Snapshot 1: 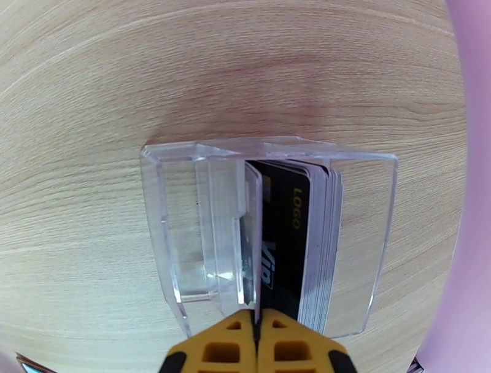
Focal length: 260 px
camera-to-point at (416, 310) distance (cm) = 23.8
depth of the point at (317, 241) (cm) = 9.1
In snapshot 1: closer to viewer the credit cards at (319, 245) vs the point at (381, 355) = credit cards at (319, 245)
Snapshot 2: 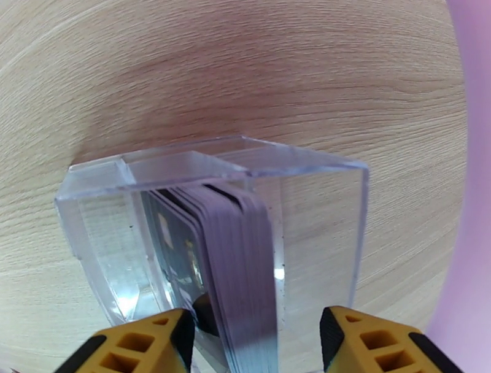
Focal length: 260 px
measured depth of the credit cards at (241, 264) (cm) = 6.7
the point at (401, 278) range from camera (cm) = 19.0
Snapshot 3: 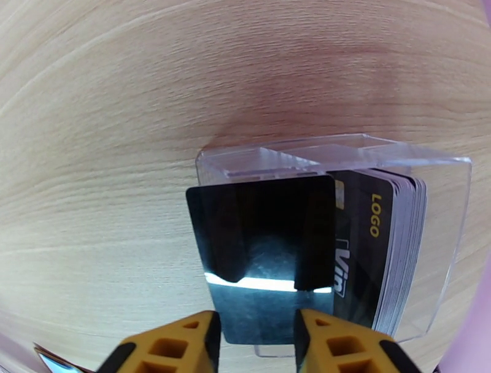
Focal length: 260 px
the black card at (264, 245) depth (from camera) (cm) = 9.6
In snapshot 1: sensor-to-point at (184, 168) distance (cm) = 14.4
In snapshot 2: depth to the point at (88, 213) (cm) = 11.2
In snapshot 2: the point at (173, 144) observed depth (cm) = 11.5
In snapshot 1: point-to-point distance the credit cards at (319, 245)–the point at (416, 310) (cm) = 25.7
